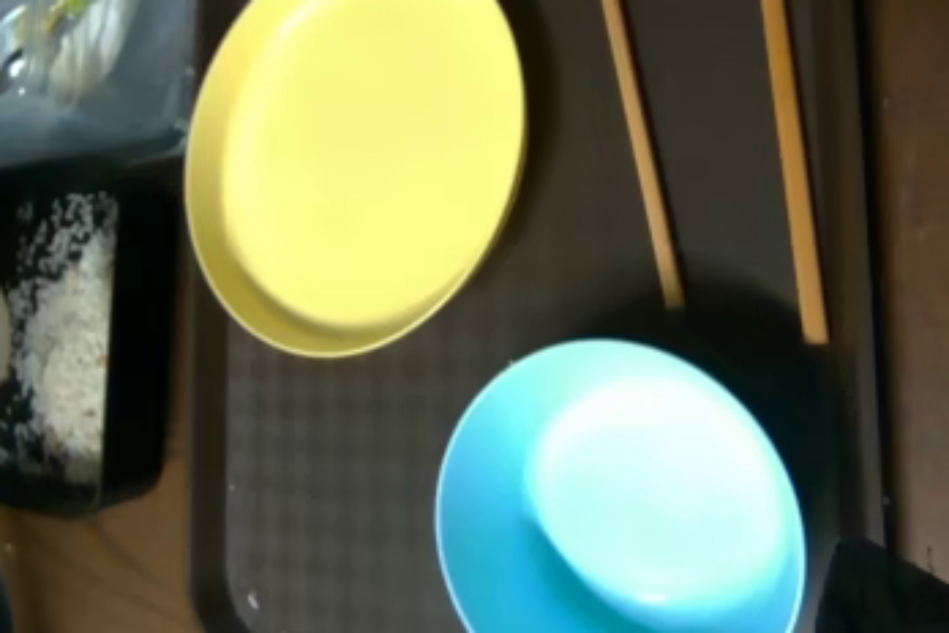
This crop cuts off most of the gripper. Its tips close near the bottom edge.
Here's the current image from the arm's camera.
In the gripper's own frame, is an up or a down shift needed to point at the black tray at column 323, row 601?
down
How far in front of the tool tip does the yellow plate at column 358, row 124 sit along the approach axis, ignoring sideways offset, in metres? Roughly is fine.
0.32 metres
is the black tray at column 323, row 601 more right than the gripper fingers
no
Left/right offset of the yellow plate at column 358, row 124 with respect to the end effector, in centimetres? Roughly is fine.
left: 2 centimetres
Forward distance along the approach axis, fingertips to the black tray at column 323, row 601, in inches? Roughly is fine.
9 inches
